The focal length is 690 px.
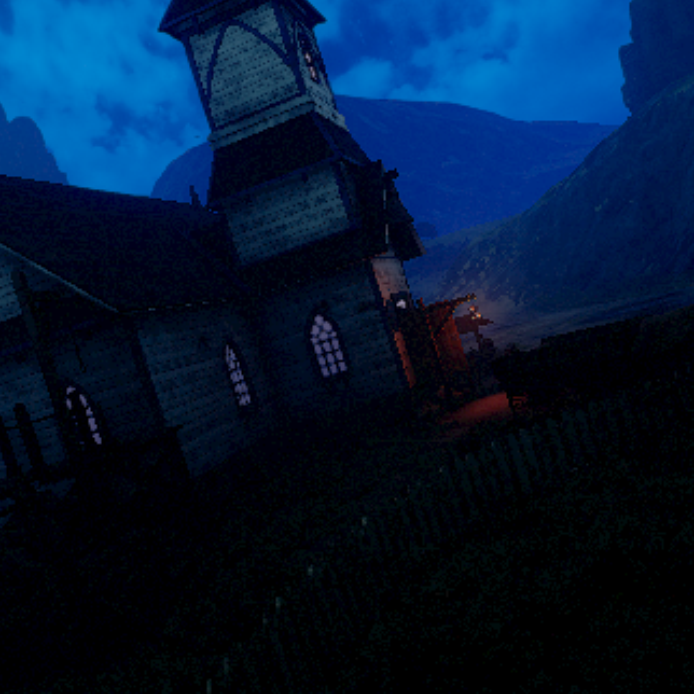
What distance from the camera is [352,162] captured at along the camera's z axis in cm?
2054

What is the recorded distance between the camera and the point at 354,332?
2019cm

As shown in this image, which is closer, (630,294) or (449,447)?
(449,447)

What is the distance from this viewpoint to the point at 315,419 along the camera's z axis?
818 inches

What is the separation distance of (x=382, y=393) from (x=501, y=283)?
43.6m

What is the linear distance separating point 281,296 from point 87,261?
6.00 meters

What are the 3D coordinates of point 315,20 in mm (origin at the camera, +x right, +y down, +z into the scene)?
(-1036, -11088, 23257)

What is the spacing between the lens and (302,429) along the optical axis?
21.2m

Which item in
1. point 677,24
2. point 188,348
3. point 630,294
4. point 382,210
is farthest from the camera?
point 677,24

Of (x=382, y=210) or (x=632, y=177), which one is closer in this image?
(x=382, y=210)

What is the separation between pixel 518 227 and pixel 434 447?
56.7 meters

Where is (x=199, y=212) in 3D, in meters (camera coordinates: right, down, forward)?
(-6.15, -5.66, 29.23)

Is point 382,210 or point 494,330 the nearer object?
point 382,210

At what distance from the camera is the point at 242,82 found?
20769 millimetres

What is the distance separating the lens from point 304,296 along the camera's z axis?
67.3 ft

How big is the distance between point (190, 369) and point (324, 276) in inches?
202

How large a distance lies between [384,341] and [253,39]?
32.2ft

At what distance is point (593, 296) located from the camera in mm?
47857

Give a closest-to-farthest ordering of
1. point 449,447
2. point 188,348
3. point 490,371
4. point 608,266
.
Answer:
1. point 449,447
2. point 188,348
3. point 490,371
4. point 608,266

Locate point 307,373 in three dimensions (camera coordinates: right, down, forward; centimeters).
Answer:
(-116, 80, 2079)

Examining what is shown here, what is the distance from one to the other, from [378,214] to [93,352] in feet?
28.3

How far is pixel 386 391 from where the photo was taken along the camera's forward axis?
20.1m

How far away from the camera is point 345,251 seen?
19443 mm
